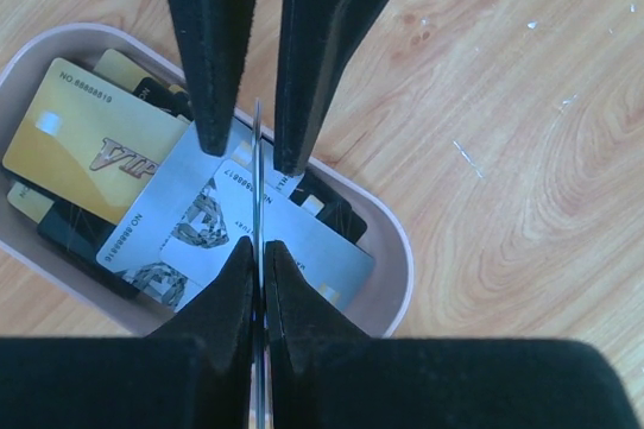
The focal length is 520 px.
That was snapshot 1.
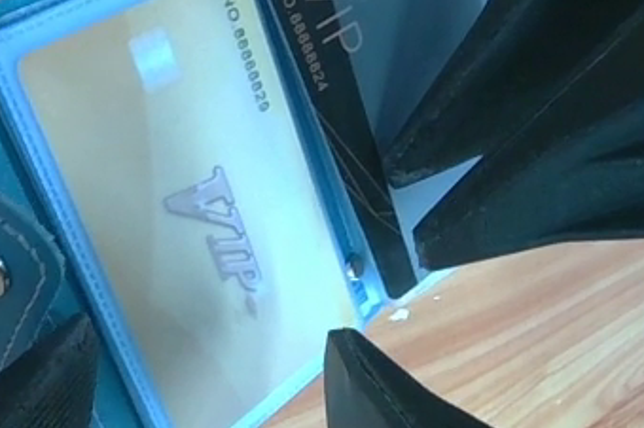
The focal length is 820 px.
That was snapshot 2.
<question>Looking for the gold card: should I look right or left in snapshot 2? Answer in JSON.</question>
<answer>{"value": "left"}</answer>
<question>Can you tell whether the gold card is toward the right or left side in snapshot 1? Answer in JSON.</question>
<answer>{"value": "left"}</answer>
